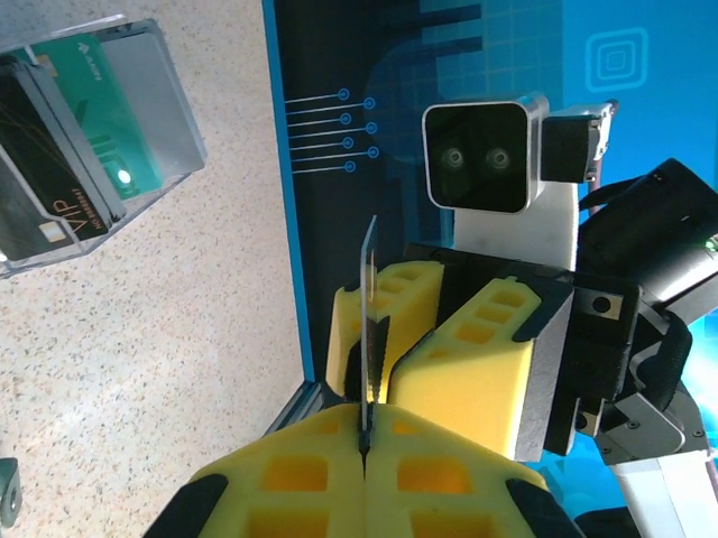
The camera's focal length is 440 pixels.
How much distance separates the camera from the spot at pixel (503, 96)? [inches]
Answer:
6.2
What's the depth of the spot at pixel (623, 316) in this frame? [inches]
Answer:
6.2
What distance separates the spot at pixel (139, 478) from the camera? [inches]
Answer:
13.2
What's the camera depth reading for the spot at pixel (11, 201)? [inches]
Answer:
8.6
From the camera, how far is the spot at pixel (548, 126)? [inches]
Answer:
6.1
